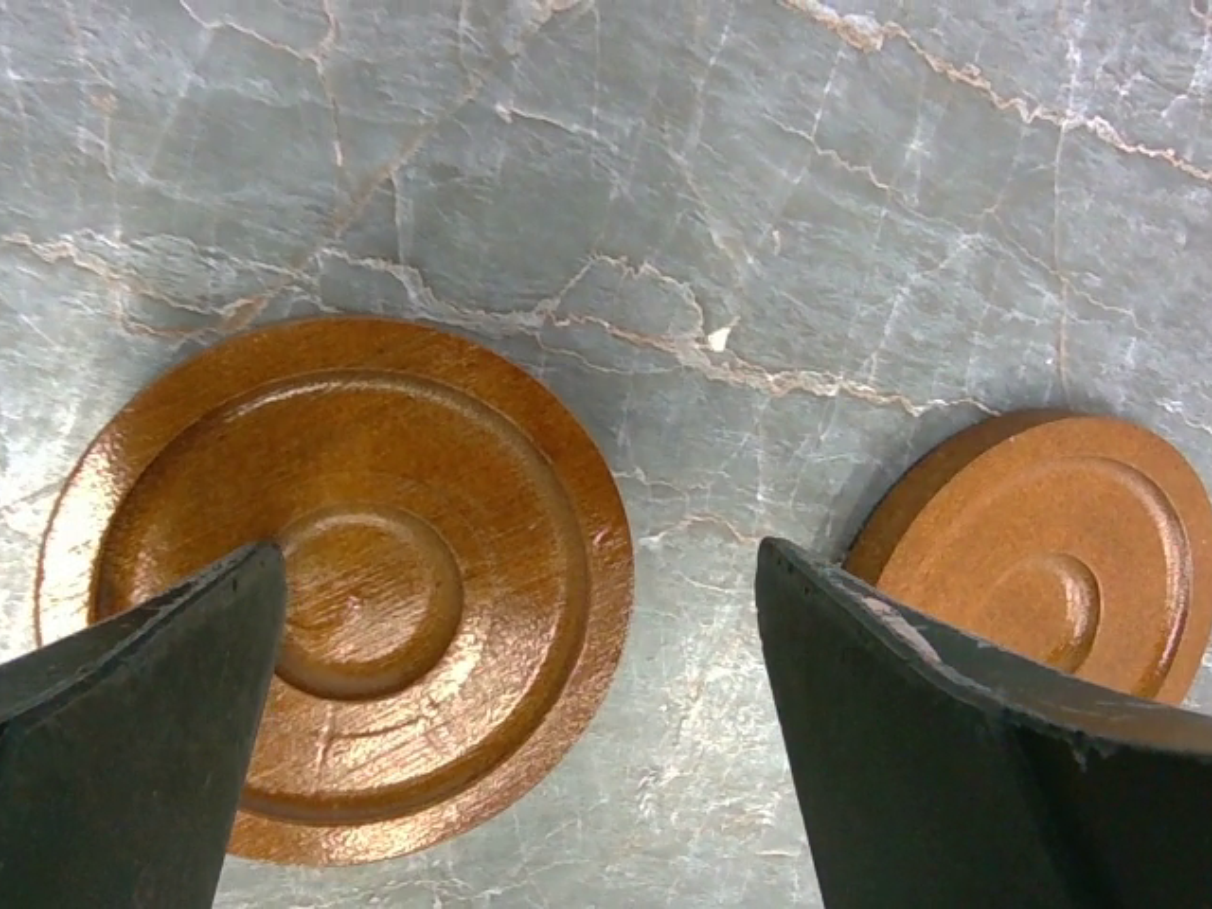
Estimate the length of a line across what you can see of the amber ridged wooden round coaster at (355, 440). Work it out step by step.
Actual size ≈ 10.9 cm
Edges: (169, 373), (535, 782)
Size in pixels = sqrt((535 - 169)^2 + (782 - 373)^2) = 549 px
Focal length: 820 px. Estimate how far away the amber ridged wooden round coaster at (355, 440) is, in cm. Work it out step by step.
Depth = focal length * actual size / size in pixels = 820 * 10.9 / 549 = 16.3 cm
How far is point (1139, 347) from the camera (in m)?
0.199
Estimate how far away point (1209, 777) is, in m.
0.051
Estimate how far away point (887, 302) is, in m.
0.178
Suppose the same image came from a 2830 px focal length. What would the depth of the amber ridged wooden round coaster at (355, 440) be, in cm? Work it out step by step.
Depth = focal length * actual size / size in pixels = 2830 * 10.9 / 549 = 56.2 cm
